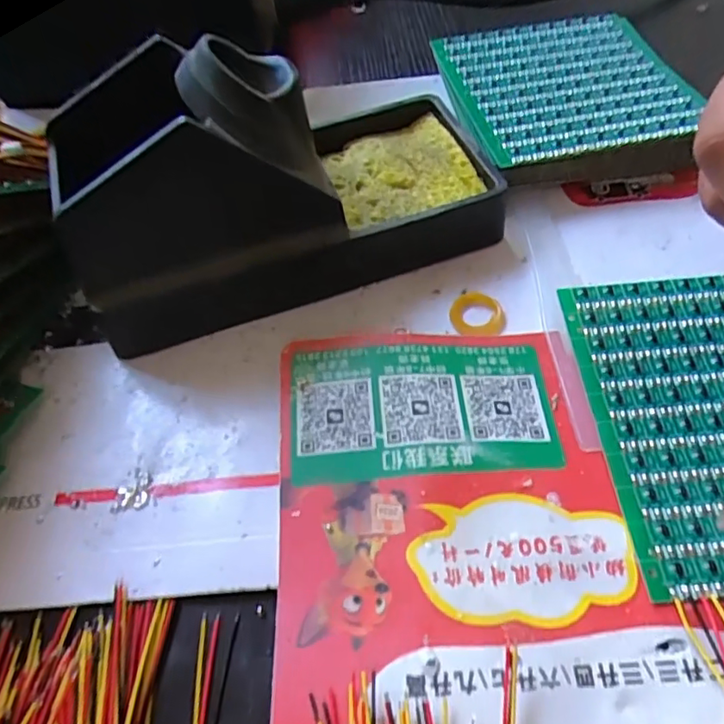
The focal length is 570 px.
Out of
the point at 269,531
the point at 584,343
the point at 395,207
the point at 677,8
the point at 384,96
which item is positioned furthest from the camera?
the point at 677,8

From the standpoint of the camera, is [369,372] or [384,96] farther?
[384,96]

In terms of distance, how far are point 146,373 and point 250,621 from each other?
92 millimetres

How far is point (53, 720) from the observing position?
0.442 feet

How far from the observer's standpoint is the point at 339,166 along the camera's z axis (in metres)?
0.23

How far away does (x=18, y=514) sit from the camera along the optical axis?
0.17 metres

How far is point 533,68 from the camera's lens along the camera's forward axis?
0.850ft

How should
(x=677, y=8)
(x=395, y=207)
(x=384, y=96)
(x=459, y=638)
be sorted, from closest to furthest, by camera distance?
(x=459, y=638) → (x=395, y=207) → (x=384, y=96) → (x=677, y=8)

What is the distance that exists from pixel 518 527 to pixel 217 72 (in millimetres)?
153

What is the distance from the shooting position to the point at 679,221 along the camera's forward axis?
0.23 metres

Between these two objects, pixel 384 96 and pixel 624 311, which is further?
pixel 384 96

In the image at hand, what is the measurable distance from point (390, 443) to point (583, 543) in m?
0.06

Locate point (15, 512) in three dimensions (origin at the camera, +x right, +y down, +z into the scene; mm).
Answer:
(-105, 46, 174)

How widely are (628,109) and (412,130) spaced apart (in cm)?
8.8

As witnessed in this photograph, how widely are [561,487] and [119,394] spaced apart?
0.14 meters

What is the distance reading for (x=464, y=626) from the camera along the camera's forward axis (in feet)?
0.47

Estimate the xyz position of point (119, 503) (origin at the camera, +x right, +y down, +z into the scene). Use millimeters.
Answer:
(-73, 43, 173)

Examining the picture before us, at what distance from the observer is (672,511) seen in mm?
156

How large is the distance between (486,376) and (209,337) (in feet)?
0.32

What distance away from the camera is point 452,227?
0.21m

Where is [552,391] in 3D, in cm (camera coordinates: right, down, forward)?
(6.1, 1.0, 18.3)

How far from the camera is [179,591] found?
0.512ft

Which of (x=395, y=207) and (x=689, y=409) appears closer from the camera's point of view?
(x=689, y=409)
